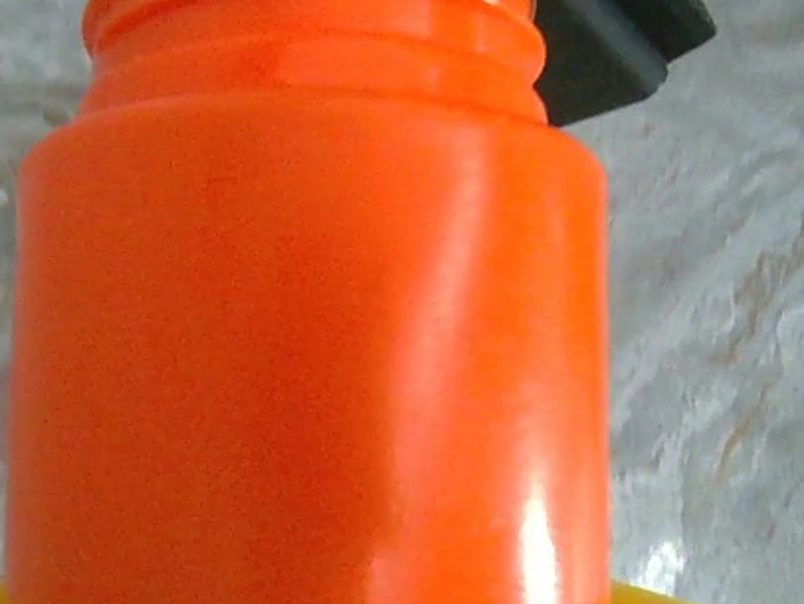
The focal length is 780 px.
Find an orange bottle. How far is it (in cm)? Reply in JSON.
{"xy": [305, 563], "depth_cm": 5.0}
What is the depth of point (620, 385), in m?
0.24
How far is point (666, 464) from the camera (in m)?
0.23
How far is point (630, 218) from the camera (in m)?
0.27
